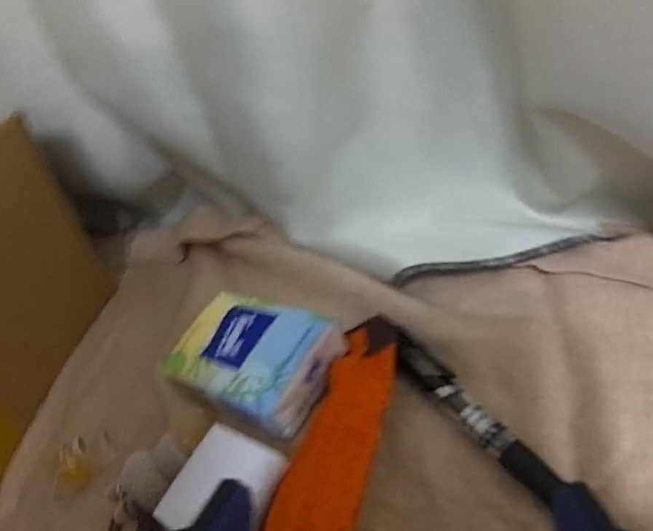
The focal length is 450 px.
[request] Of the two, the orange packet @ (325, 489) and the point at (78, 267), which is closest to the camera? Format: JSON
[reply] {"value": "orange packet @ (325, 489)"}
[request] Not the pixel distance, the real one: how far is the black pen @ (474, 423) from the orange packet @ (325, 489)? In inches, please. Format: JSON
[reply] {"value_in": 2.4}
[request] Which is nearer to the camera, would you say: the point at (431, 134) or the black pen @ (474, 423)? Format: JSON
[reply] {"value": "black pen @ (474, 423)"}
